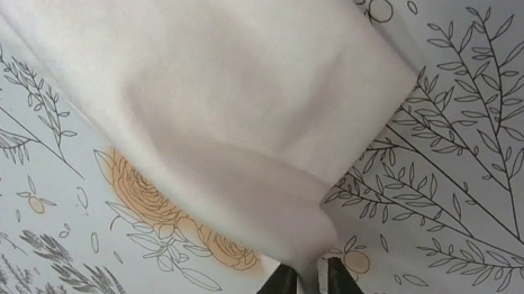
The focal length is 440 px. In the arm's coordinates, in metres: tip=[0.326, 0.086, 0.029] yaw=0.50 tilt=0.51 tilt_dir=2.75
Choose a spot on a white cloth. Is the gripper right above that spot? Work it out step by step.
White cloth: pixel (218, 56)
Spot straight below the gripper: (311, 266)
Offset right in the picture ~ -0.028 m
Offset up in the picture ~ 0.066 m
Picture right, in the arm's axes = (cos(yaw), sin(yaw)) = (cos(0.50), sin(0.50)) = (0.878, 0.479)
Picture up, in the arm's axes = (-sin(yaw), cos(yaw)) = (-0.479, 0.878)
Move = offset right * picture right + offset up * picture up = -0.028 * (0.878, 0.479) + 0.066 * (-0.479, 0.878) = (-0.056, 0.045) m
New position = tip + move = (0.326, 0.086) + (-0.056, 0.045) = (0.270, 0.131) m
Length of the move = sqrt((-0.056)**2 + 0.045**2) = 0.072 m
Lined up (within 0.02 m)? 0.072 >= 0.02, so no
